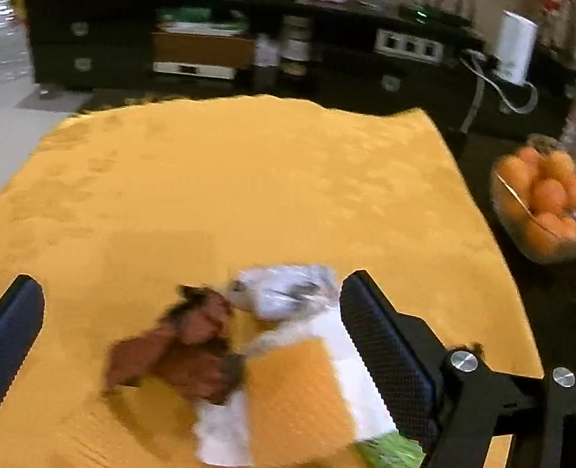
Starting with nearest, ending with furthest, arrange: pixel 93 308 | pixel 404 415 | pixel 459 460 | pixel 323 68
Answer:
1. pixel 459 460
2. pixel 404 415
3. pixel 93 308
4. pixel 323 68

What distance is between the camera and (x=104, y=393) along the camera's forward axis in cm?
24.9

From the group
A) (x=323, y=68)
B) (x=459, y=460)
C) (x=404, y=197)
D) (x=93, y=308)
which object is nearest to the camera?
(x=459, y=460)

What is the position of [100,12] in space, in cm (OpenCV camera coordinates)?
(-62.1, -76.1, 112.2)

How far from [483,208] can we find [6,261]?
1.852ft

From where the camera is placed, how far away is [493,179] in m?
0.447

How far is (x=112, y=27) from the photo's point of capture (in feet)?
3.821

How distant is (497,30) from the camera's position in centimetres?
156.5

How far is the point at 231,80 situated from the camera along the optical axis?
1.381m

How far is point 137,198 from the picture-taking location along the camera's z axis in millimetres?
409

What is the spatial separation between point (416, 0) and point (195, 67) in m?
1.018

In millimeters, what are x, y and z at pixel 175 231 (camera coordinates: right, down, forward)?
(-109, -2, 384)

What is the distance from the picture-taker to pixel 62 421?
223 millimetres

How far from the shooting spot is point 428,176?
1.728 feet

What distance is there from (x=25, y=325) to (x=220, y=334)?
179 millimetres

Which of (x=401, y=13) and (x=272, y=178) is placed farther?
(x=401, y=13)

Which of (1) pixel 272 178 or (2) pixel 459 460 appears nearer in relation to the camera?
(2) pixel 459 460

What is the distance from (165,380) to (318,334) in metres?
0.106

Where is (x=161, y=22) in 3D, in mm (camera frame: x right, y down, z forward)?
(-421, -737, 1218)

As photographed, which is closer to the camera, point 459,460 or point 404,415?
point 459,460

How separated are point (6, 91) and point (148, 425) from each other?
5.740ft

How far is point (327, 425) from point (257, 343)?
0.077 m

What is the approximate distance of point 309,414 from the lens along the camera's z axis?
230 millimetres
